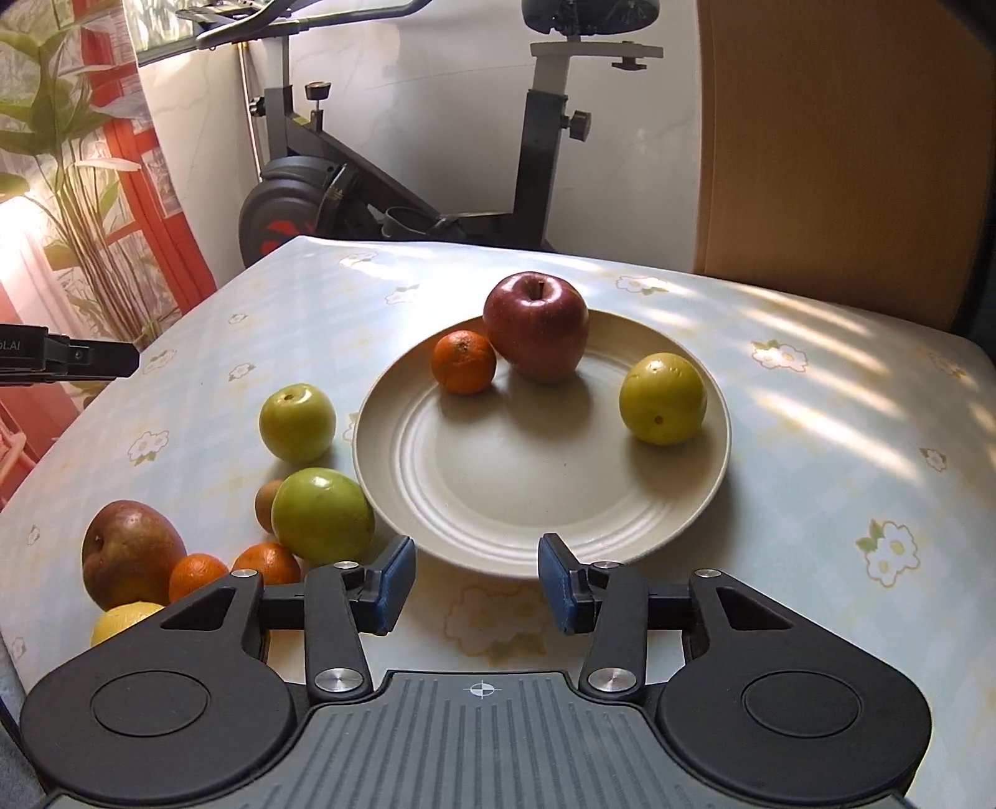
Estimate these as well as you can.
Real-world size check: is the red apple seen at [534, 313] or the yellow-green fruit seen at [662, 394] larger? The red apple
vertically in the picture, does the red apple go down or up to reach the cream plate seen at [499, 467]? Down
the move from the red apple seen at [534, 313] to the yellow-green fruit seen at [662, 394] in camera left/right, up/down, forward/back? Right 5.8 centimeters, down 4.7 centimeters, back 3.4 centimeters
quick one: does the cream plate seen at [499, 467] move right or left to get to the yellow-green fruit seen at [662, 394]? Right
